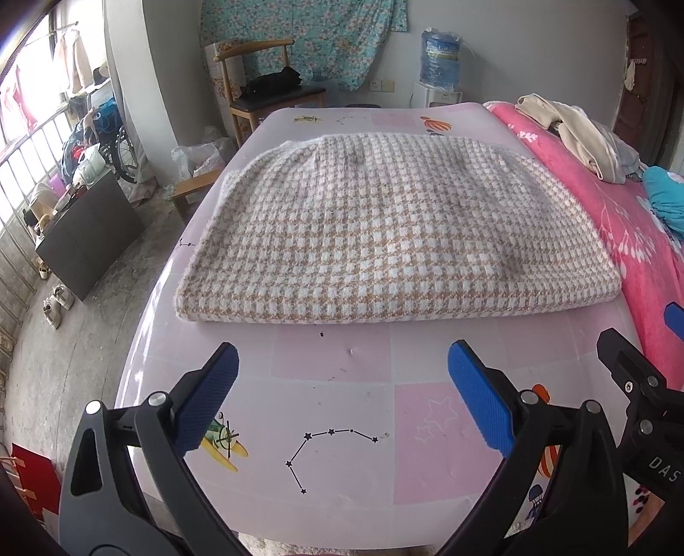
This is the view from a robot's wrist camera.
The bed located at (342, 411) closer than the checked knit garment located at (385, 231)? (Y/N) Y.
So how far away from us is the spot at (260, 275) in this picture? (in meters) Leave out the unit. 0.217
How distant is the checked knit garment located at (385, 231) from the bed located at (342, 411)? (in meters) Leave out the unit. 0.152
